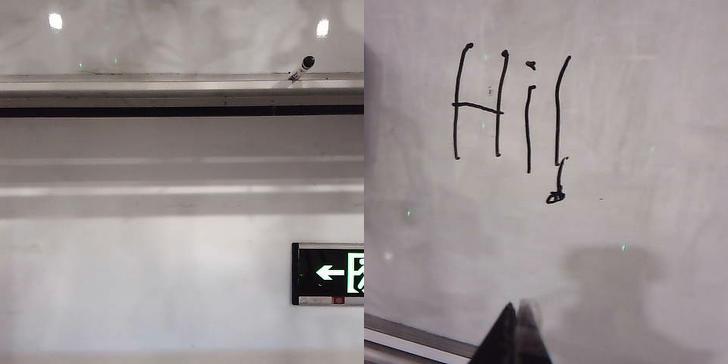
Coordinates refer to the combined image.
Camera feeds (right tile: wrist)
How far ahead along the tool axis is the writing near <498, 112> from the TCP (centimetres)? 21.5 cm
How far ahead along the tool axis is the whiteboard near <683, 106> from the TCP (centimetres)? 18.9 cm
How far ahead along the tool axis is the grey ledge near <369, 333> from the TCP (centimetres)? 18.3 cm
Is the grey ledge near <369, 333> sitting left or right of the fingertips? left
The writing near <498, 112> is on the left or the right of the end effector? left
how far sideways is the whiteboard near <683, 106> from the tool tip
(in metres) right: 0.105 m
